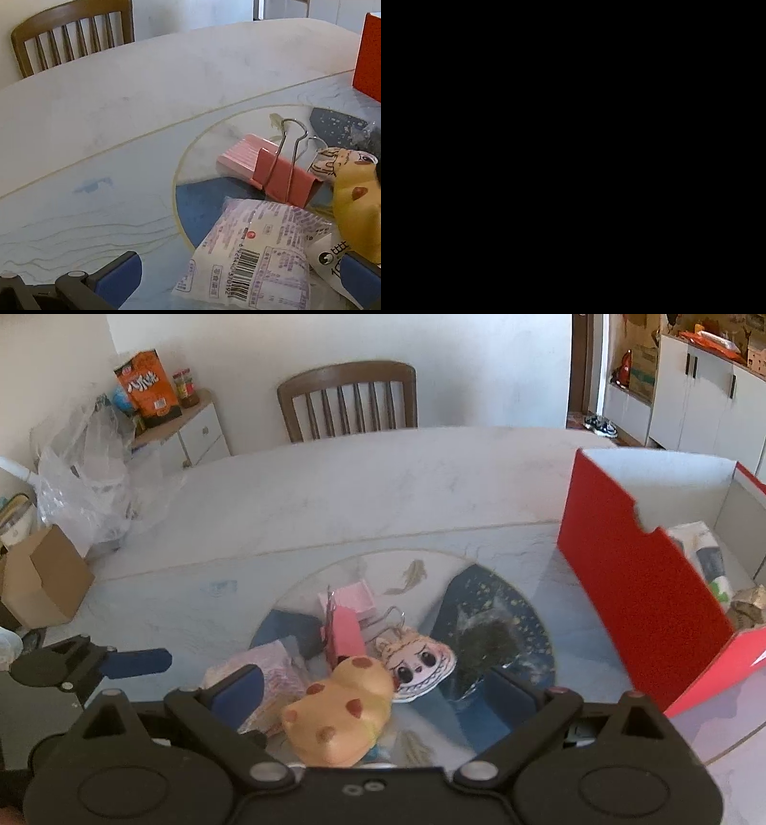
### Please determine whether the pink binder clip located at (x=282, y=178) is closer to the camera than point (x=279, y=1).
yep

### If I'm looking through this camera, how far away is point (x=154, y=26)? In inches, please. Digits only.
46.8

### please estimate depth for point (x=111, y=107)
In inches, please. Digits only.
14.5

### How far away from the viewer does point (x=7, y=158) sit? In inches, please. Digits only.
12.3

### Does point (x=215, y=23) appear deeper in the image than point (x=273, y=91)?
yep

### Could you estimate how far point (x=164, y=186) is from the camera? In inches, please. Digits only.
10.2

